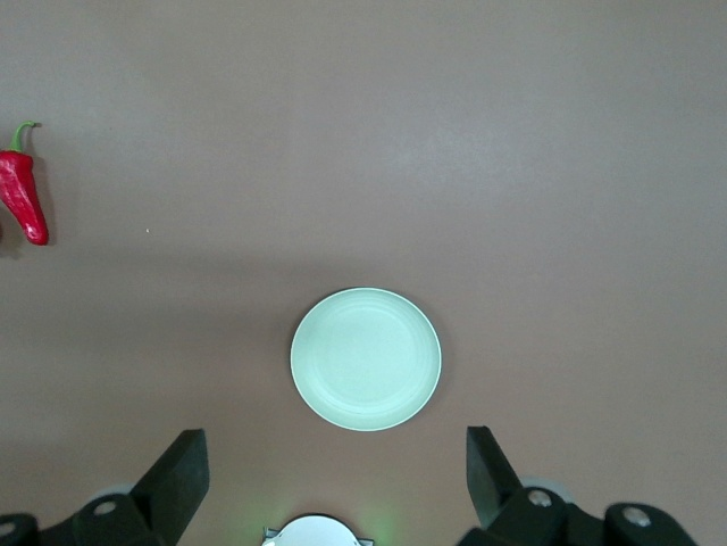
> Grasp planning: width of the pale green plate at (365,353)?
A) 22.1 cm
B) 41.2 cm
A)
> How far does the pale green plate at (365,353) lie from the point of view of this shot?
A) 66.5 cm
B) 30.8 cm
A)
